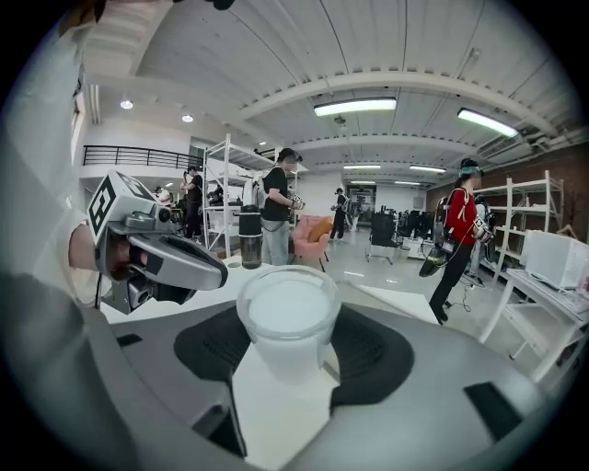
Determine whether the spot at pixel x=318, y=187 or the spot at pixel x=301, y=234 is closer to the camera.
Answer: spot at pixel x=301, y=234
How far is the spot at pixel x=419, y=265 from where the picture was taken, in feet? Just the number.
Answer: 7.7
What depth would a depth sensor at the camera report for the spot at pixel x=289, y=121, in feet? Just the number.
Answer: 8.7
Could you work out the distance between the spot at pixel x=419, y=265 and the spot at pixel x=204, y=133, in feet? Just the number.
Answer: 34.9
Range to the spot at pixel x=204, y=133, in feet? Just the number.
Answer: 19.9
